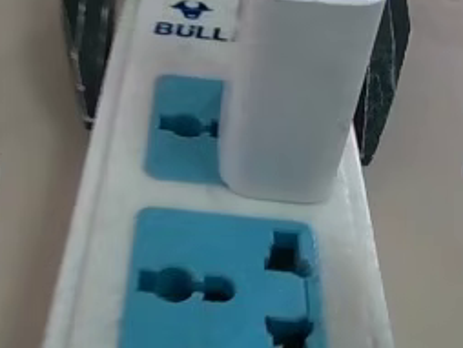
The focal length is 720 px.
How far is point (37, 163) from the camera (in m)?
0.195
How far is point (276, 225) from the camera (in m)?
0.138
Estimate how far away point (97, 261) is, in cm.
13.0
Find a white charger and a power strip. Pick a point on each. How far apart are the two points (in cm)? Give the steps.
White charger: pixel (305, 53), depth ≈ 12.5 cm
Power strip: pixel (208, 285), depth ≈ 12.9 cm
Offset across the image ≈ 4.4 cm
Depth offset = 12.9 − 12.5 = 0.4 cm
Total distance = √(offset across the image² + depth offset²) = √(4.4² + 0.4²) = 4.4 cm
